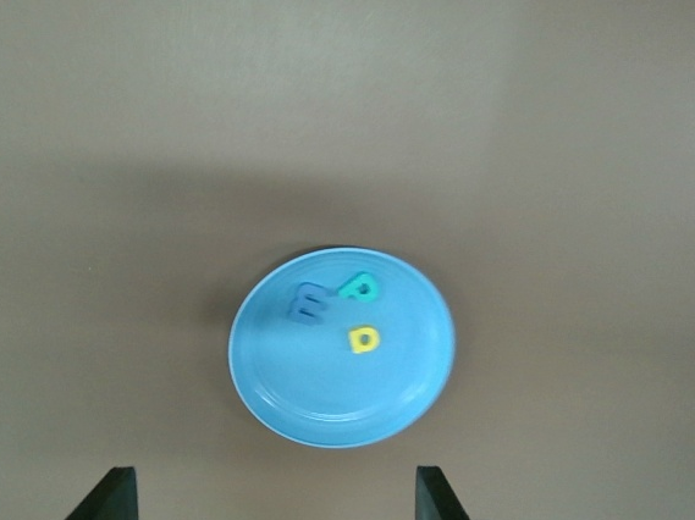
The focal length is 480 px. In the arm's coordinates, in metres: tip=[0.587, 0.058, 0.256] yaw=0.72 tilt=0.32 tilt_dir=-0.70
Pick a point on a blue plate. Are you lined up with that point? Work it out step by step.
Blue plate: pixel (316, 391)
Where the gripper would land: (279, 253)
Error right in the image ≈ 0.029 m
Error up in the image ≈ -0.132 m
Image right, in the arm's axes = (cos(yaw), sin(yaw)) = (cos(0.72), sin(0.72)) = (0.752, 0.659)
Image up, in the arm's axes = (-sin(yaw), cos(yaw)) = (-0.659, 0.752)
Move = error right × image right + error up × image up = 0.029 × (0.752, 0.659) + (-0.132) × (-0.659, 0.752) = (0.109, -0.080) m
Target = tip + move = (0.587, 0.058) + (0.109, -0.080) = (0.696, -0.022) m
Length of the move = √(0.109² + (-0.080)²) = 0.135 m
Lined up (within 0.02 m)? 0.135 ≥ 0.02, so no
